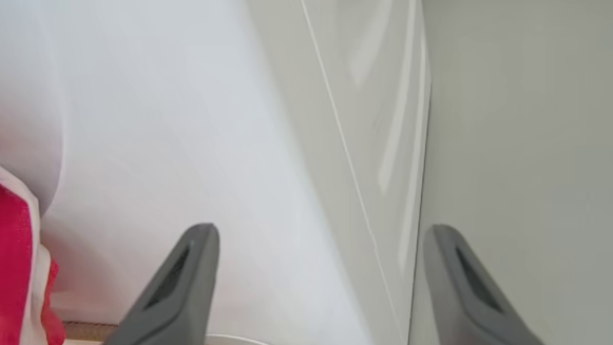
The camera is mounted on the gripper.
Input: What's the distance to point 487,136 from the camera position?
Options: 23.1 centimetres | 66.0 centimetres | 32.7 centimetres | 46.5 centimetres
Output: 66.0 centimetres
Input: What's the distance to point 222,5 from the camera position?
Options: 6.0 centimetres | 10.4 centimetres | 18.2 centimetres | 31.7 centimetres
Output: 18.2 centimetres
Input: What's the distance to point 207,78 from the camera position?
Options: 12.7 centimetres | 20.6 centimetres
Output: 20.6 centimetres
Input: What's the distance to point 263,48 from the camera position?
Options: 19.7 centimetres | 36.0 centimetres | 65.8 centimetres
Output: 19.7 centimetres
Input: What's the distance to point 72,292 from the camera position?
Options: 77.1 centimetres | 18.4 centimetres | 9.0 centimetres | 37.6 centimetres
Output: 37.6 centimetres
Input: What's the distance to point 173,106 from the camera position?
Options: 22.1 centimetres | 98.6 centimetres | 46.6 centimetres
Output: 22.1 centimetres
Input: What's the range from the camera to point 384,138?
Options: 72.8 centimetres | 40.4 centimetres
Output: 40.4 centimetres
Input: Q: distance between point 384,138 and point 207,78?
Options: 22.2 centimetres | 41.3 centimetres
Output: 22.2 centimetres
